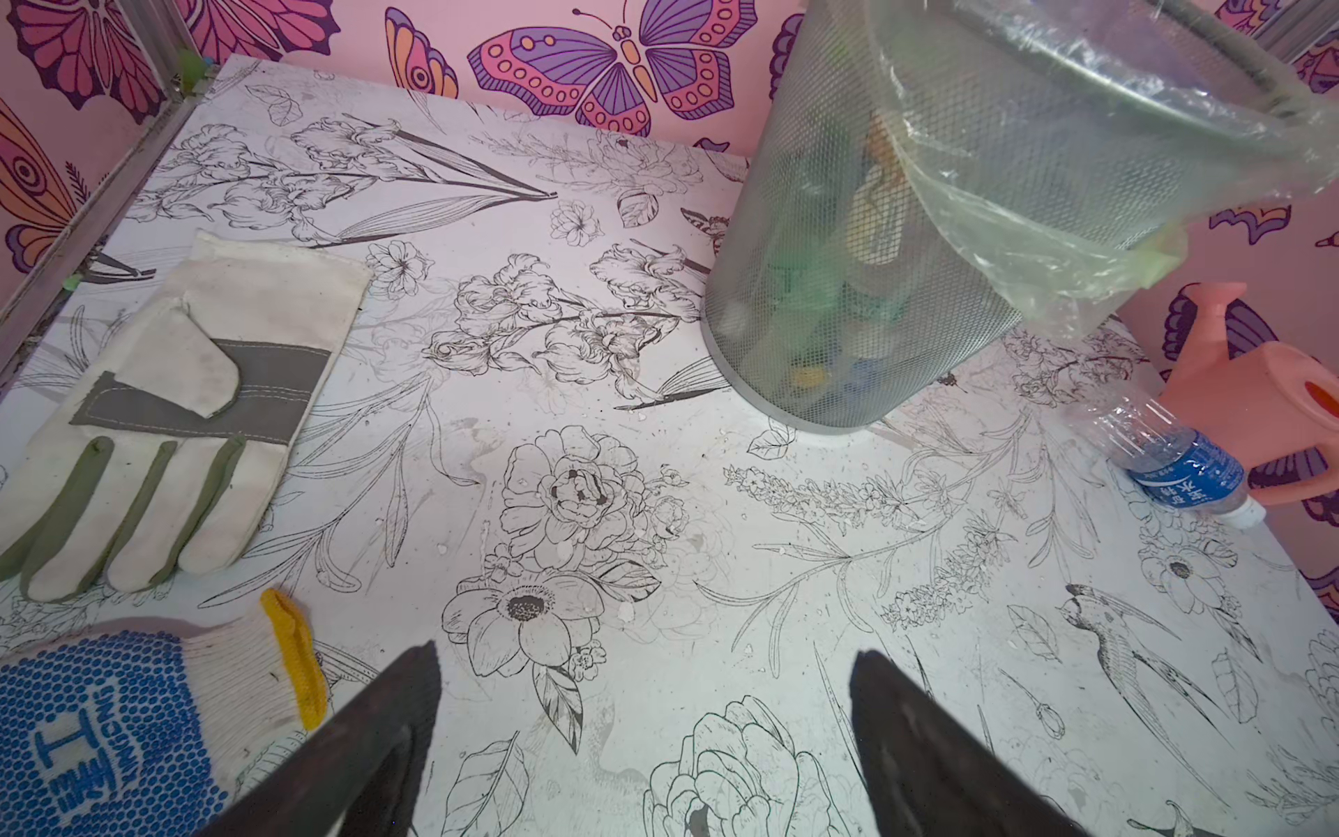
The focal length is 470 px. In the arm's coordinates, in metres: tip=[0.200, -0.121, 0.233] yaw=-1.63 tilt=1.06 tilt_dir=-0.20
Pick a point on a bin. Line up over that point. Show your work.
Bin: pixel (834, 290)
Spot straight below the gripper: (554, 713)
Offset right in the image ≈ 0.145 m
Offset up in the image ≈ 0.219 m
Image right, in the arm's axes = (cos(yaw), sin(yaw)) = (cos(-1.63), sin(-1.63)) = (-0.059, -0.998)
Image up, in the arm's axes = (-sin(yaw), cos(yaw)) = (0.998, -0.059)
Move = offset right × image right + offset up × image up = 0.145 × (-0.059, -0.998) + 0.219 × (0.998, -0.059) = (0.210, -0.158) m
Goal = tip + move = (0.200, -0.121) + (0.210, -0.158) = (0.410, -0.279) m
Length of the move = √(0.210² + (-0.158)²) = 0.263 m
Lined up before moving (within 0.02 m)? 0.263 ≥ 0.02, so no
